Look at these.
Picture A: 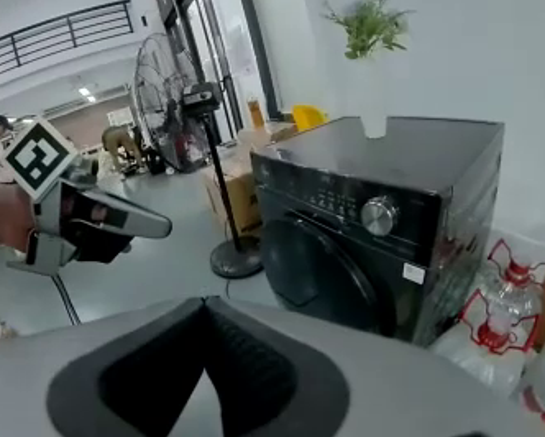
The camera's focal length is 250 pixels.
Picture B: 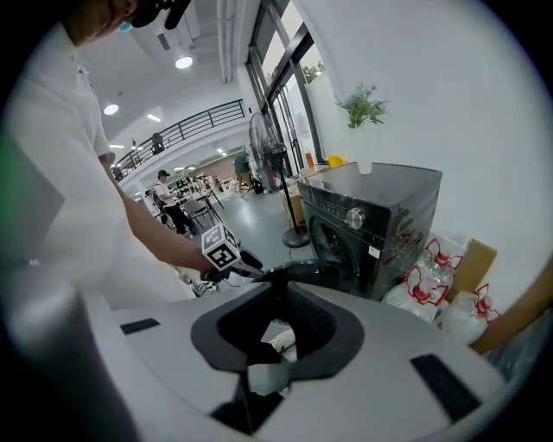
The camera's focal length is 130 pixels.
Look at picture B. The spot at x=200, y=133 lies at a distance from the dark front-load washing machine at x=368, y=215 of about 5.88 m.
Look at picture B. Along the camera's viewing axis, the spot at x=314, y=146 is 2.01 m out.
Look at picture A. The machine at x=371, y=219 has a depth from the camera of 0.45 m.
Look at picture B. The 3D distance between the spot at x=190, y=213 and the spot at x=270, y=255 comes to 2.01 m.
